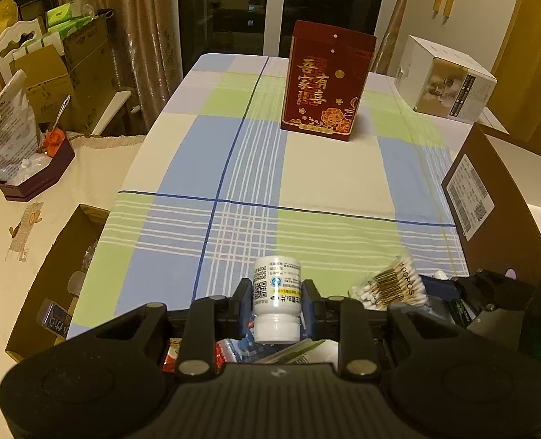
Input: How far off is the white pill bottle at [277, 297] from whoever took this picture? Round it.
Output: 0.14 meters
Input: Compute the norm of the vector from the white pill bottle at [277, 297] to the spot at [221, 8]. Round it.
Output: 2.09 meters
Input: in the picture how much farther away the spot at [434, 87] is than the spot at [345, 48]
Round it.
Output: 0.15 meters
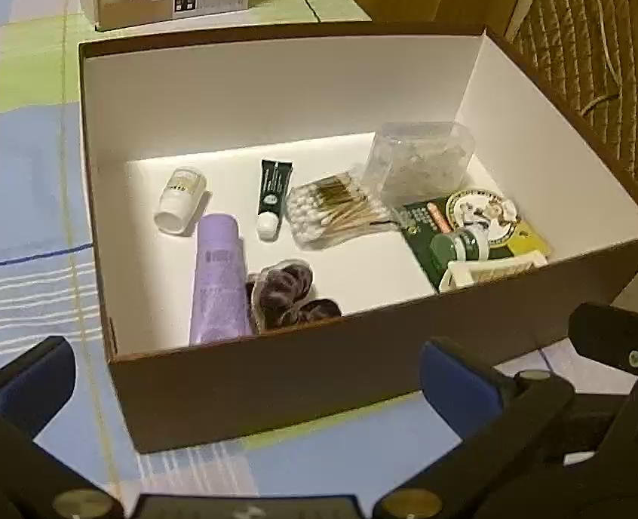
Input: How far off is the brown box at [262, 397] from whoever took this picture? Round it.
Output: 0.28 meters
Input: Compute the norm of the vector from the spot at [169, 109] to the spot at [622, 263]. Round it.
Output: 0.34 meters
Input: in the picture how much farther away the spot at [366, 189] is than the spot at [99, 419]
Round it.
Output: 0.13 meters
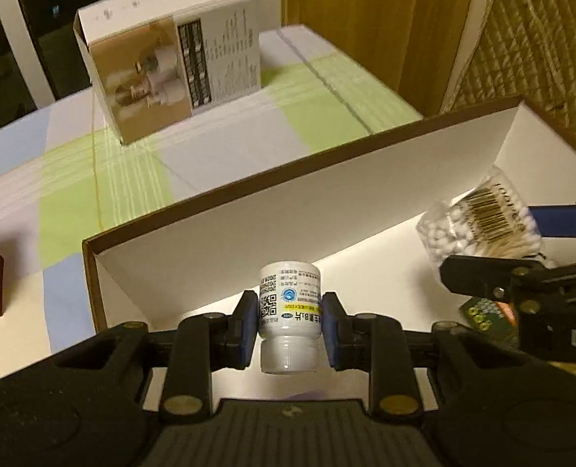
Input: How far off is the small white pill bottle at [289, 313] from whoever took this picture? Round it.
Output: 0.14 meters
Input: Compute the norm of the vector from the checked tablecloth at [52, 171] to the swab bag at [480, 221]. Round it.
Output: 0.42 meters
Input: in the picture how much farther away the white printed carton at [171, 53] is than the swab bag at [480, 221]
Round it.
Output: 0.16 meters
